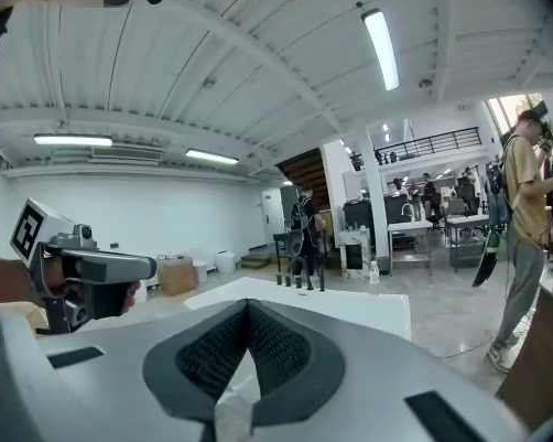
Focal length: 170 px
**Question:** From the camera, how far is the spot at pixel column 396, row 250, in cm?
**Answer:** 289.1

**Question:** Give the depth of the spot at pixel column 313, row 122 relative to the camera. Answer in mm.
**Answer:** 2985

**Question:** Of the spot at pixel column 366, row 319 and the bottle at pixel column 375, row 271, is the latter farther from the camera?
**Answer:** yes

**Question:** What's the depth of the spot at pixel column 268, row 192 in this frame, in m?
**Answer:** 5.752

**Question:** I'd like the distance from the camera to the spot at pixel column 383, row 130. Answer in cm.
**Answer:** 607.5

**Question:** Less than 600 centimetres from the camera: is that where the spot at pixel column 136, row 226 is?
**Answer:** yes

